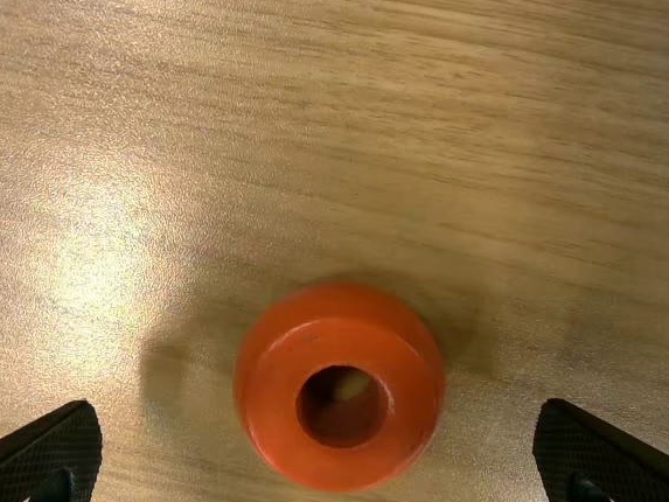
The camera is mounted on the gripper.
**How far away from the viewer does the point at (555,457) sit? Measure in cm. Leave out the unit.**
8.8

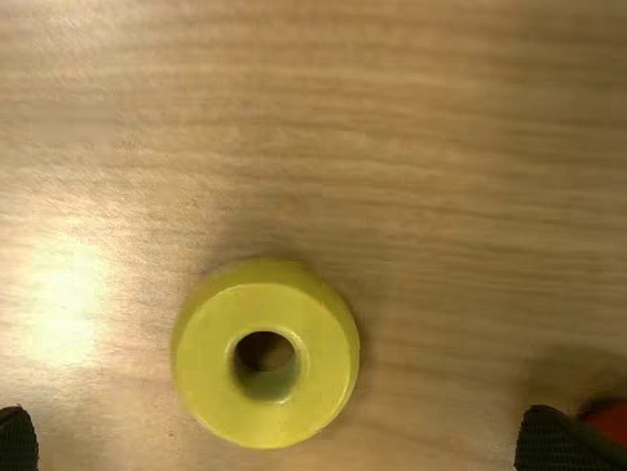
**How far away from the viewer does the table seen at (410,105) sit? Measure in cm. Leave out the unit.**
13.6

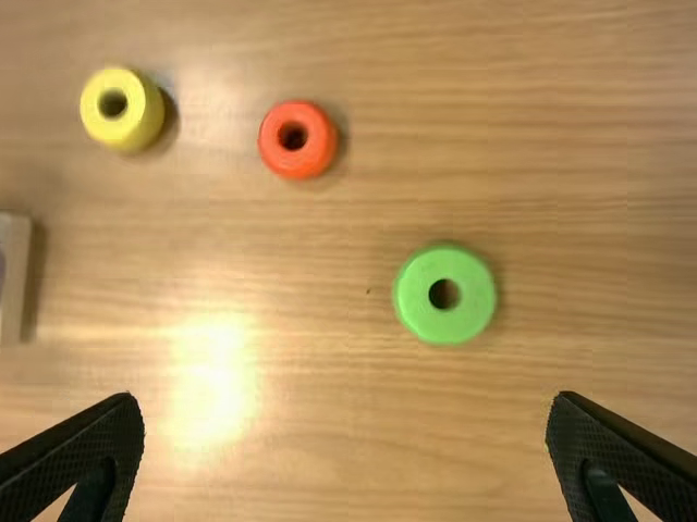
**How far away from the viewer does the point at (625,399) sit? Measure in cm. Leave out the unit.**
22.0

